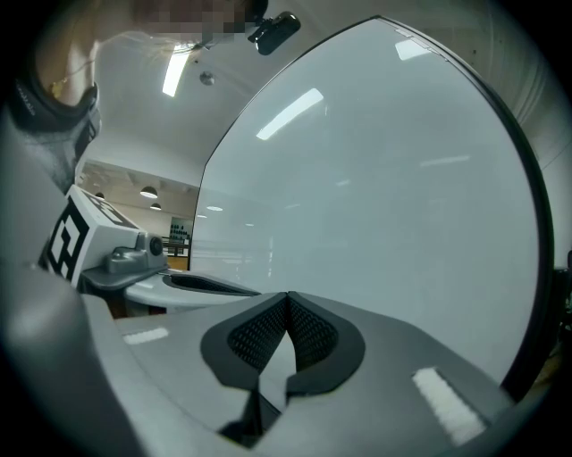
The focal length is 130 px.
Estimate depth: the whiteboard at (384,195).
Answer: That's 10.3 centimetres.
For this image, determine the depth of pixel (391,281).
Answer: Roughly 9.1 centimetres.
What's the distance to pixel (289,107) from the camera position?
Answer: Depth: 22.3 centimetres.
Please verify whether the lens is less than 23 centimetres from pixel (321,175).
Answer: yes
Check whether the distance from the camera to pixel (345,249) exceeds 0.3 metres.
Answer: no
